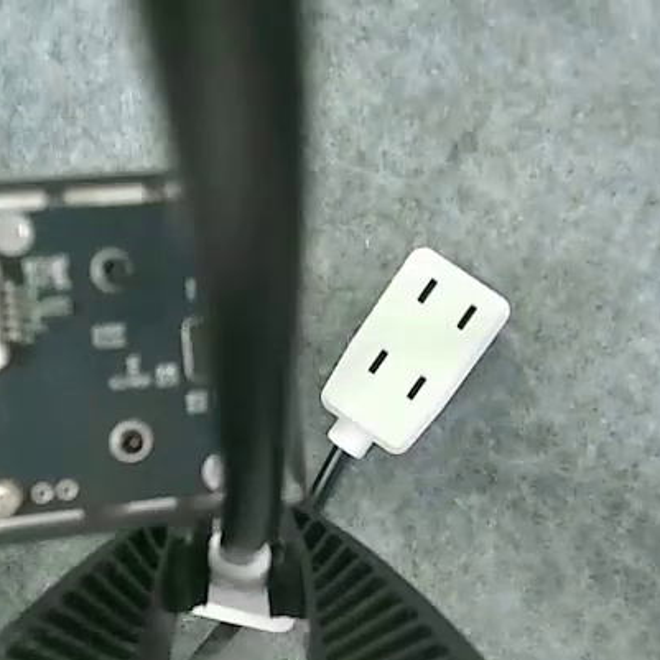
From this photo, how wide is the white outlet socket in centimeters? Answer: ~3 centimetres
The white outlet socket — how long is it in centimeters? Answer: ~6 centimetres
